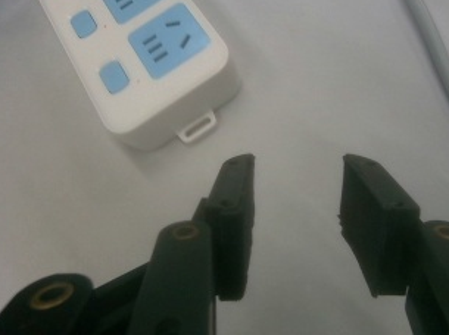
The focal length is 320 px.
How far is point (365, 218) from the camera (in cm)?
8.1
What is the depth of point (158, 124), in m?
0.155
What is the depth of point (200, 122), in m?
0.170
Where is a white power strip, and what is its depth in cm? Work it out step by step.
Pixel: (146, 47)
Endpoints: (81, 77), (203, 15)
Apparent span = √((203 - 81)² + (77 - 15)²) = 137 px
Physical span ≈ 7.0 cm
Depth = focal length · physical span / apparent span = 320 · 7.0 / 137 = 16.4 cm
